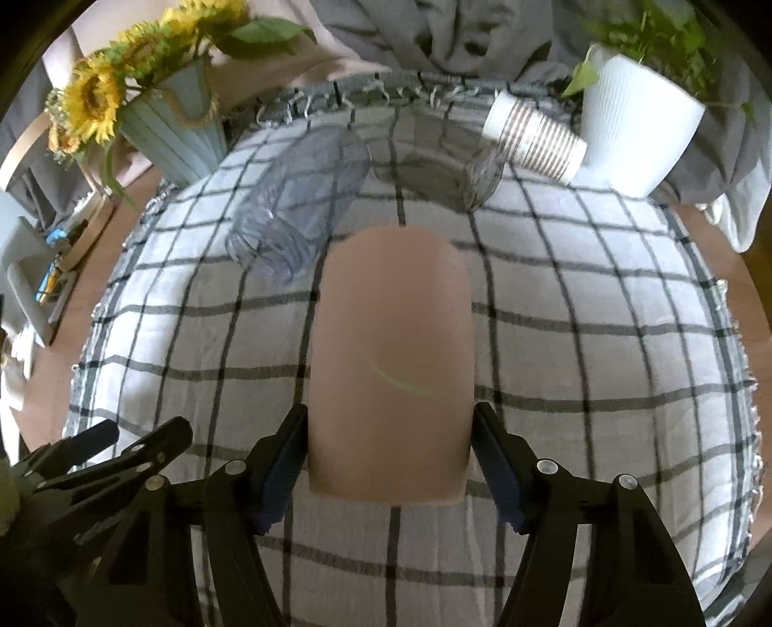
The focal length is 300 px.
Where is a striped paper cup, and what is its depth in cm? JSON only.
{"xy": [536, 137], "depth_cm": 20.0}
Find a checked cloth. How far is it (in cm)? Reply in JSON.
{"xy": [603, 337], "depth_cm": 16.4}
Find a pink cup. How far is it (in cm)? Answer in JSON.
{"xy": [390, 357], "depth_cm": 9.5}
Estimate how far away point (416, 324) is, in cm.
9.9
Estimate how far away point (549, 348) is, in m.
0.166
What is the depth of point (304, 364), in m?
0.178
